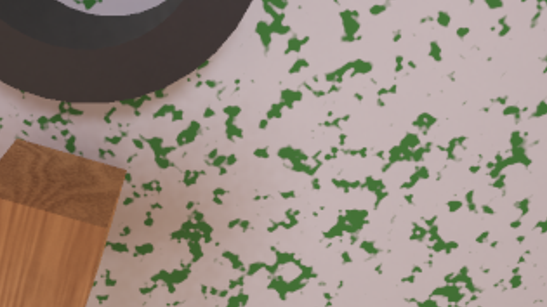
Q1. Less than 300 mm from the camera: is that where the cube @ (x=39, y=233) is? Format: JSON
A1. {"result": true}

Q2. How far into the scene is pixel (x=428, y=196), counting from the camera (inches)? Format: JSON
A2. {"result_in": 10.6}

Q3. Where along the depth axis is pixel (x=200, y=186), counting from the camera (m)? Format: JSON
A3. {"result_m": 0.262}

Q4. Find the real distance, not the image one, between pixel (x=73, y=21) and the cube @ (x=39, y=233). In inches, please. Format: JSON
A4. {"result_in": 2.9}

